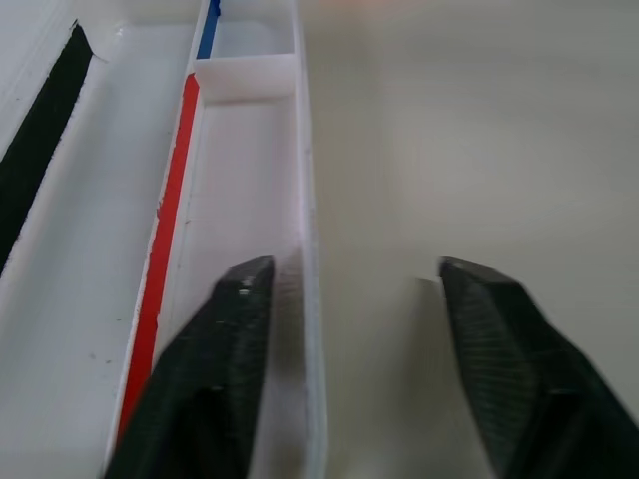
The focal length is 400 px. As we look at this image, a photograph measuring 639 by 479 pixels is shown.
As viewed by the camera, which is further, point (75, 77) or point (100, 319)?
point (75, 77)

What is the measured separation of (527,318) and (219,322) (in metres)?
0.055

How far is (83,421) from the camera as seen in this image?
0.086m

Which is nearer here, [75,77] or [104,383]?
[104,383]

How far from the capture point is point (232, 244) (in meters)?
0.109

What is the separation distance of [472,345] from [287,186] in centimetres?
6.8

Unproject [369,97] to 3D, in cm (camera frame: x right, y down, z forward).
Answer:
(1.8, -5.2, 14.3)

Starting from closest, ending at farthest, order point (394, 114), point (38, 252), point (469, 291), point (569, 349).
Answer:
point (569, 349) < point (469, 291) < point (38, 252) < point (394, 114)

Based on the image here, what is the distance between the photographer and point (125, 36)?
16.0 cm

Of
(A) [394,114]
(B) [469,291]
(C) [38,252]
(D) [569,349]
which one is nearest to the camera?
(D) [569,349]

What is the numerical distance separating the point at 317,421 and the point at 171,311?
0.153 ft

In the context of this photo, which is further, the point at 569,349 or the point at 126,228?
the point at 126,228

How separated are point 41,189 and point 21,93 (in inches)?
1.55

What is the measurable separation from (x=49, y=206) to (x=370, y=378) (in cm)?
10.3

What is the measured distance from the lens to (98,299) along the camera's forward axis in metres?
0.101

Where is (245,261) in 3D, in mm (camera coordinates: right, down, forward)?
(-19, 5, 103)

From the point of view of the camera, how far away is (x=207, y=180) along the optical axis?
121mm

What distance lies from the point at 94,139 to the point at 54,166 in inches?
0.59

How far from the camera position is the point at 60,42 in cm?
14.4

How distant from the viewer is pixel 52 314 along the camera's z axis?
0.324 ft

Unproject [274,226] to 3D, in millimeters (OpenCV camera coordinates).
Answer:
(-13, -4, 112)

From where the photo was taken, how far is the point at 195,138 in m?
0.129

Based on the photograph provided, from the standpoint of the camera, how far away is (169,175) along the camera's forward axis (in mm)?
111
